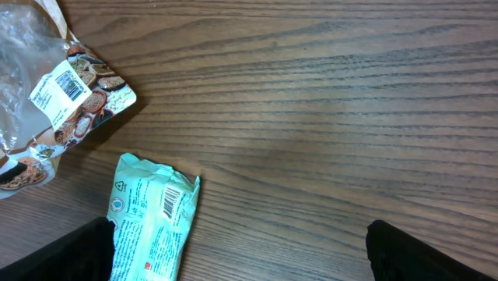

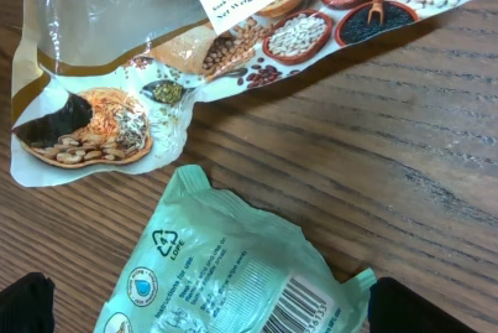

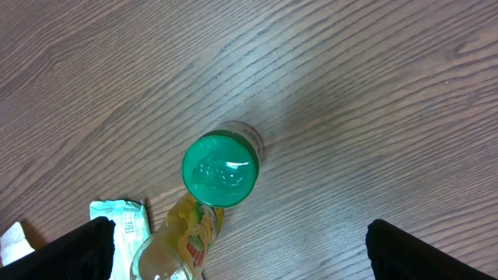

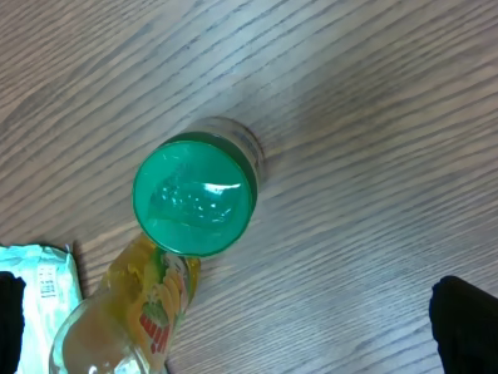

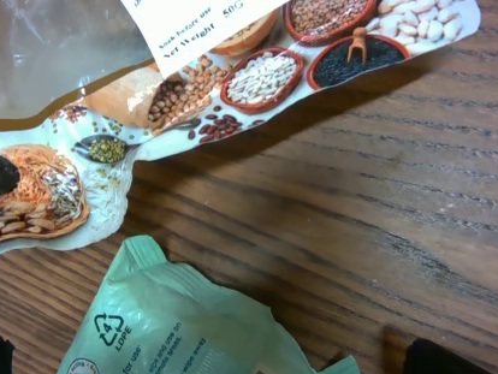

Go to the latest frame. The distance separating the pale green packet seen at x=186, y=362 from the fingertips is 1.3 cm.
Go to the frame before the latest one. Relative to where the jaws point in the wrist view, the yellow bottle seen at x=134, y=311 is 10.6 cm down.
